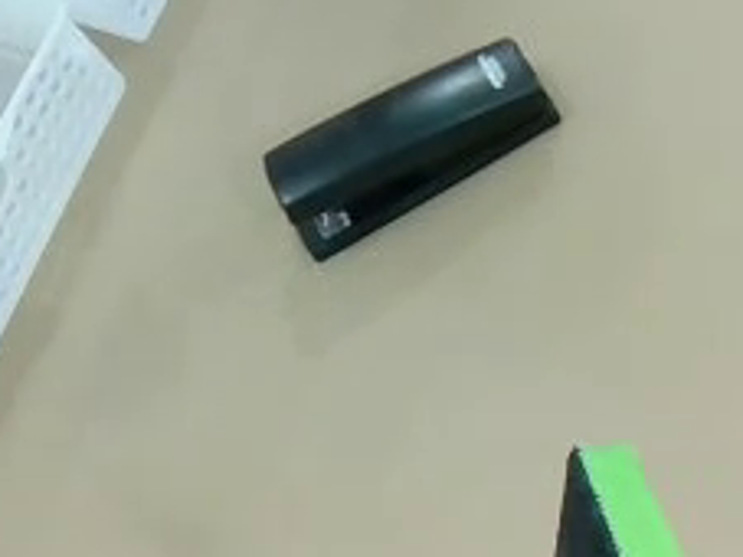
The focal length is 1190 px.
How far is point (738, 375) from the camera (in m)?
0.402
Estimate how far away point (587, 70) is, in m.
0.475
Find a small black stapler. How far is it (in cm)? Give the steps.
Location: (391, 155)
Opposite edges: (285, 212), (532, 70)
Apparent span = sqrt((532 - 285)**2 + (212 - 70)**2) = 285 px
Physical span ~ 11.1 cm
Depth = focal length * physical span / apparent span = 1190 * 11.1 / 285 = 46.3 cm
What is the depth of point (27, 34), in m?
0.600
